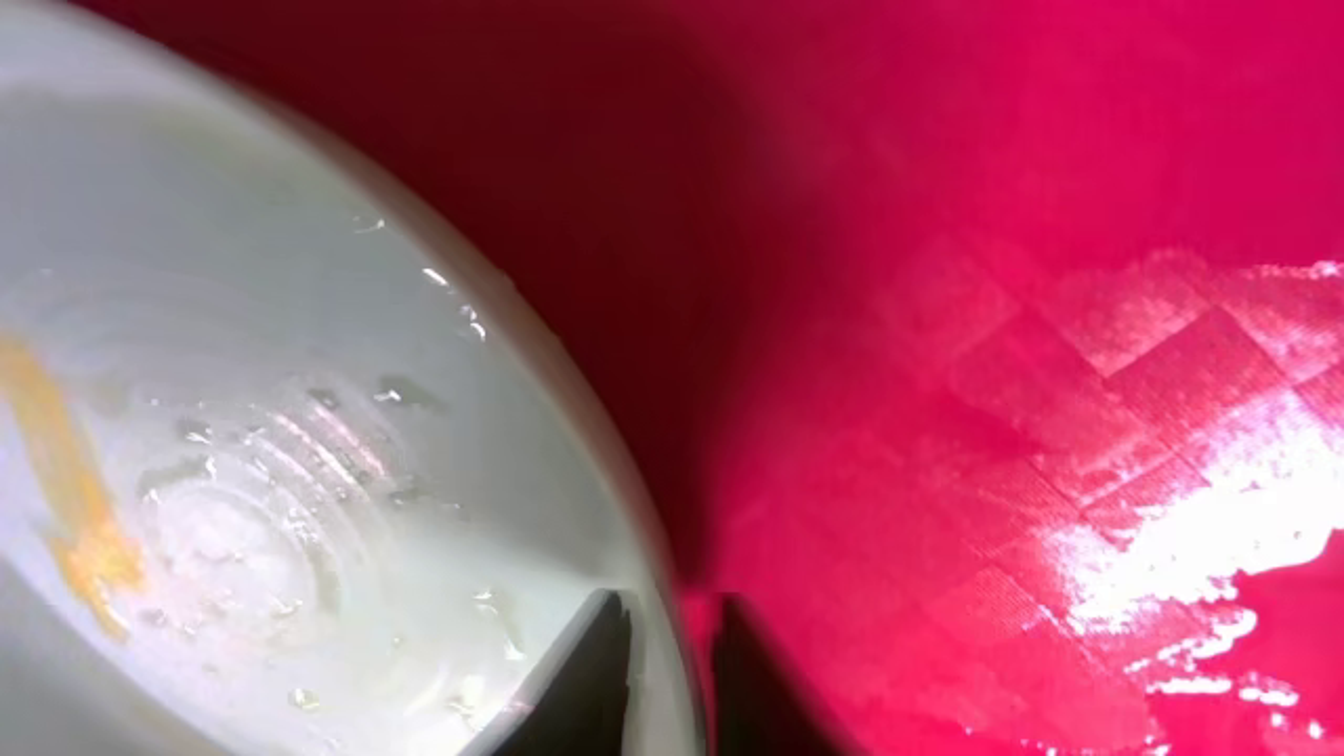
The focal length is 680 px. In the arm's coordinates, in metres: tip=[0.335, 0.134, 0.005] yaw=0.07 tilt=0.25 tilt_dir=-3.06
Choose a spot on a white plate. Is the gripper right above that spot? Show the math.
White plate: at (370, 479)
Going straight down, the gripper lands at: (678, 587)
Offset right in the picture ≈ -0.047 m
Offset up in the picture ≈ 0.013 m
Picture right, in the arm's axes = (cos(yaw), sin(yaw)) = (cos(0.07), sin(0.07)) = (0.998, 0.070)
Picture up, in the arm's axes = (-sin(yaw), cos(yaw)) = (-0.070, 0.998)
Move = offset right · picture right + offset up · picture up = -0.047 · (0.998, 0.070) + 0.013 · (-0.070, 0.998) = (-0.048, 0.010) m
Target = tip + move = (0.335, 0.134) + (-0.048, 0.010) = (0.287, 0.144) m
Distance to move = √((-0.048)² + 0.010²) = 0.049 m
Lined up (within 0.02 m)? 0.049 ≥ 0.02, so no
